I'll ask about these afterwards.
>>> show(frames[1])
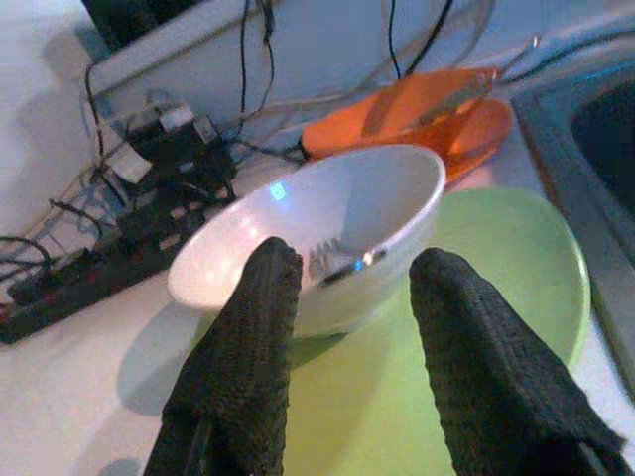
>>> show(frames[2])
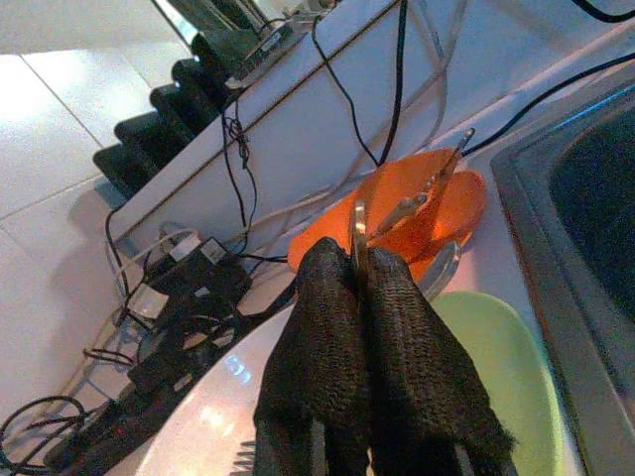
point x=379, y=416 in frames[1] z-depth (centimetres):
16.8
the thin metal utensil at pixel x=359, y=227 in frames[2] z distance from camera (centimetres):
9.1
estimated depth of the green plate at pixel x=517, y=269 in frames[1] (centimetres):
20.5
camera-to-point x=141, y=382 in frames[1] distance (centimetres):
27.1
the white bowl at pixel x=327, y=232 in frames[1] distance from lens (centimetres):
26.4
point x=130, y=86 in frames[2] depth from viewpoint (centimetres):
97.2
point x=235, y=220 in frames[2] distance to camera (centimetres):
65.4
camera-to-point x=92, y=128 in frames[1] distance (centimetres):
67.8
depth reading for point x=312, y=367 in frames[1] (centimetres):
20.6
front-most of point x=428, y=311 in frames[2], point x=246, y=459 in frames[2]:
point x=428, y=311 in frames[2]
